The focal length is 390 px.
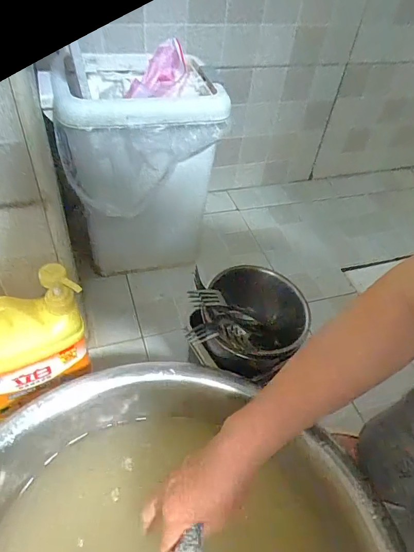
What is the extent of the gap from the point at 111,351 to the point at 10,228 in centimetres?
28.6

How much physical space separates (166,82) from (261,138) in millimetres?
388

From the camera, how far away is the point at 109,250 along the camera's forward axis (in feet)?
2.336

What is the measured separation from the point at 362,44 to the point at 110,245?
2.261ft

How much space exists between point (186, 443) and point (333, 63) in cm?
86.2

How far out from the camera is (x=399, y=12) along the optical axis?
0.809 meters

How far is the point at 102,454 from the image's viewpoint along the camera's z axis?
0.476 m

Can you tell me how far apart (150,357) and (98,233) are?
0.758 feet

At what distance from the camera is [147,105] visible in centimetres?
56.4

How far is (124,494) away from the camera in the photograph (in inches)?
17.92

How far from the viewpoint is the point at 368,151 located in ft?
3.413

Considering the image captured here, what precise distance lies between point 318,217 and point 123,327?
1.936ft

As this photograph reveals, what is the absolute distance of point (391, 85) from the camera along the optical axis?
91.2 cm

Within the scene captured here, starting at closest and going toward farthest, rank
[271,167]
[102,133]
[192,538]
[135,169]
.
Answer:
[192,538]
[102,133]
[135,169]
[271,167]

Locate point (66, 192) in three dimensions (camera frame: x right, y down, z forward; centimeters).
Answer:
(-21.5, -12.7, 59.6)

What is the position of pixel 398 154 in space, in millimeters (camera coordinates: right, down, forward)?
(533, -338, 1088)

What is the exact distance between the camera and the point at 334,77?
0.932 m

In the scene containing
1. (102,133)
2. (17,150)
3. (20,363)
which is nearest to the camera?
(17,150)

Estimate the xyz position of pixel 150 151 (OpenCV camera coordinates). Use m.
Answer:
(-0.085, -0.188, 0.590)

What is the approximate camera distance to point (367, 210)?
1055 millimetres

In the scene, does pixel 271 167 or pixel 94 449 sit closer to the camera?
pixel 94 449

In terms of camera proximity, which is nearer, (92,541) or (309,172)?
(92,541)

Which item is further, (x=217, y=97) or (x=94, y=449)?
(x=217, y=97)
